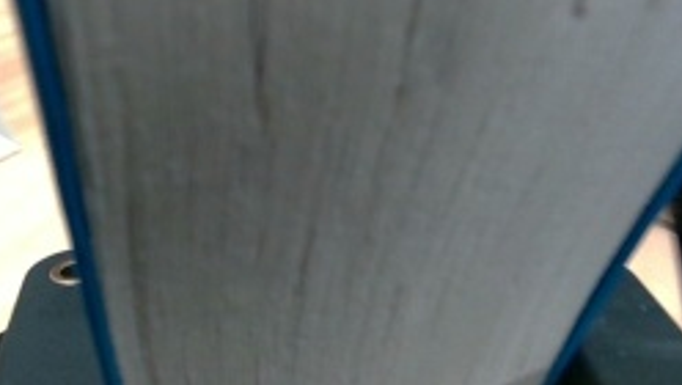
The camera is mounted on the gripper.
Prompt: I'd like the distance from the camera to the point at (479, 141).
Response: Approximately 4.7 centimeters

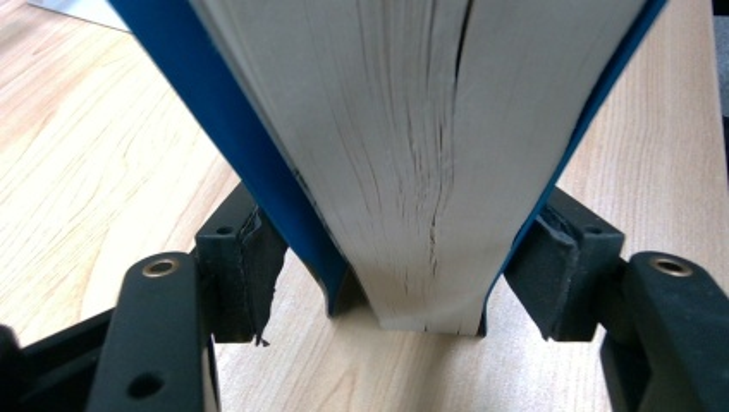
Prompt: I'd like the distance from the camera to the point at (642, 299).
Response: Approximately 6.1 centimeters

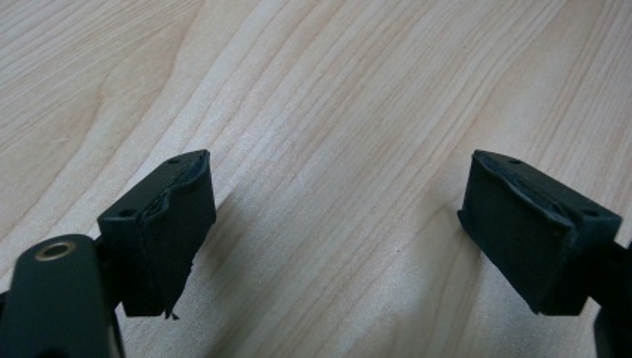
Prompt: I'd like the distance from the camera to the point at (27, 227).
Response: Approximately 10.0 centimeters

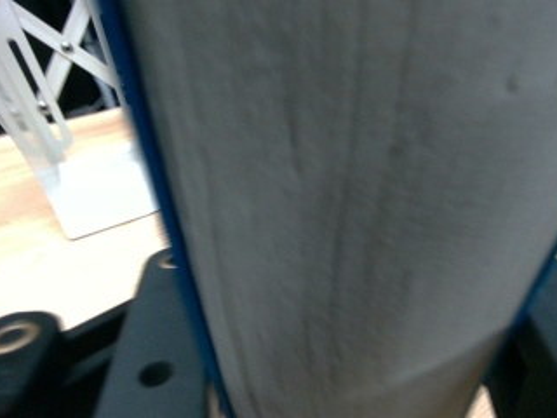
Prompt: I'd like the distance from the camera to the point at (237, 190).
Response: Approximately 4.2 centimeters

